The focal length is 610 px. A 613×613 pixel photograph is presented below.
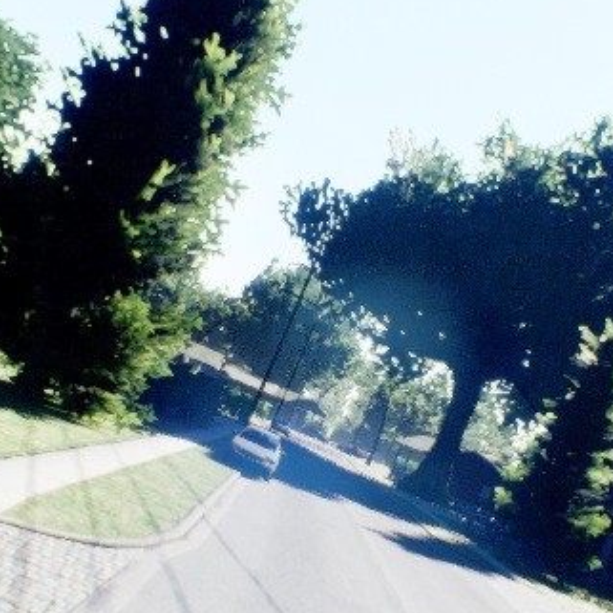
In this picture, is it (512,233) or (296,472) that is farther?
(512,233)

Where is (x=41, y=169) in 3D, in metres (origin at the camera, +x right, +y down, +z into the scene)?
(-7.45, -3.73, 18.10)

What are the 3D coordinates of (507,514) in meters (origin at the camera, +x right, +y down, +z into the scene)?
(10.30, 10.74, 29.87)

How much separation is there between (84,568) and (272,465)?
14825mm

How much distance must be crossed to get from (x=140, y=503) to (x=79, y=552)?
3500mm

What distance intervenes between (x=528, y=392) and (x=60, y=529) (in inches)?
2273

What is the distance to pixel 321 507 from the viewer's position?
2104cm

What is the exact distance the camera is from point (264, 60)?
70.9 feet

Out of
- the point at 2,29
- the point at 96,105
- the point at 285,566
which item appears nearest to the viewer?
the point at 285,566

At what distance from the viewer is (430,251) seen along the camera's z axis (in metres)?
50.8

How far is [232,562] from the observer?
972 centimetres

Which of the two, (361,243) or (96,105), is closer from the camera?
(96,105)

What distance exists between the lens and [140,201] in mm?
18823

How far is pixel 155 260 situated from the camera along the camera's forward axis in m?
19.1

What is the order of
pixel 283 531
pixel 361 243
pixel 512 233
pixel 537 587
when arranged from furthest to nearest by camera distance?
pixel 361 243
pixel 512 233
pixel 537 587
pixel 283 531

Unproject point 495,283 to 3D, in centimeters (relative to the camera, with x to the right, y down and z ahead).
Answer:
(1610, -164, 5202)

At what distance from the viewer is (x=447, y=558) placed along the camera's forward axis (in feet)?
68.4

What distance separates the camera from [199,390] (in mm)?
33305

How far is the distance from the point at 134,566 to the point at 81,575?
44.5 inches

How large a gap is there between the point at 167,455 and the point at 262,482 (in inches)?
190

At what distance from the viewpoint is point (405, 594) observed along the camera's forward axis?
1239 centimetres

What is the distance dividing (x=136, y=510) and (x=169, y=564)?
210 cm
